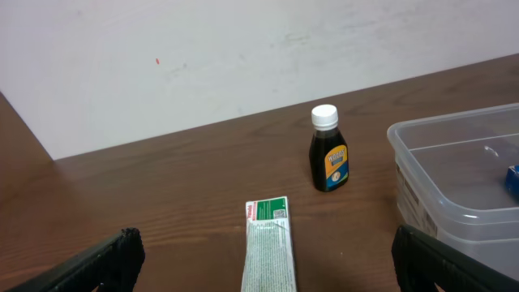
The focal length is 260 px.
Sliding the container at 456,148 straight sideways out of the frame, which way is the longer trip, right or left? Answer in JSON.

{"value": "left"}

Rotating the image by a half turn, which half holds the container at 456,148, left or right? Answer in JSON.

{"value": "left"}

